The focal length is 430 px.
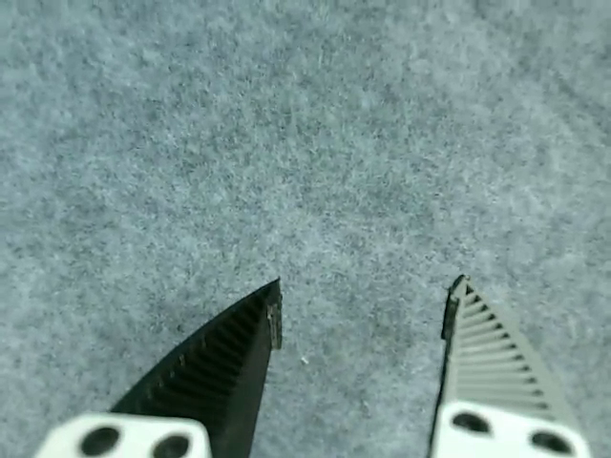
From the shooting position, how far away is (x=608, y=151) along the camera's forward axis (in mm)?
132

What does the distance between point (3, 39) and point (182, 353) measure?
0.378 ft

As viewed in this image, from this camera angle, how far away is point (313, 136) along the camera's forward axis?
135 mm

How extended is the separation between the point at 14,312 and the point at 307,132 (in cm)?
11.8

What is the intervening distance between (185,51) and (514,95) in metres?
0.100

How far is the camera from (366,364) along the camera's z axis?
0.149 m

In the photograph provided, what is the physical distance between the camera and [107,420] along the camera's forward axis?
0.246 feet

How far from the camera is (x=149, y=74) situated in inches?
5.25

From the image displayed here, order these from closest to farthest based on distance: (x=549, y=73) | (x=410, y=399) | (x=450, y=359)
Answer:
1. (x=450, y=359)
2. (x=549, y=73)
3. (x=410, y=399)

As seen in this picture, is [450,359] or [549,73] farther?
[549,73]

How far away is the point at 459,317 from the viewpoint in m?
0.104

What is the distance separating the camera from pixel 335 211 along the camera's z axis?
0.457ft

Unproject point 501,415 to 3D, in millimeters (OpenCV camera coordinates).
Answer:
(34, 32, 74)

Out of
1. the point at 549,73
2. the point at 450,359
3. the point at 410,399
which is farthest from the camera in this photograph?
the point at 410,399

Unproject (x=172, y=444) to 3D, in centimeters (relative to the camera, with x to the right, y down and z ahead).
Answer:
(-2.2, 3.6, 7.3)

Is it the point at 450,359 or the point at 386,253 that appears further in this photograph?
the point at 386,253

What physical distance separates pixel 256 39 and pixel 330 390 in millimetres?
118

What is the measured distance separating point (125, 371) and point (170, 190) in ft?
0.219

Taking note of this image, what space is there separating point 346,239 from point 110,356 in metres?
0.092

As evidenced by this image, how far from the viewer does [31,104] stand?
0.447ft

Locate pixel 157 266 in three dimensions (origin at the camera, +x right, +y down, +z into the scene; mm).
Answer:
(-50, 13, 145)

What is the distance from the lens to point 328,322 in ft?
0.481
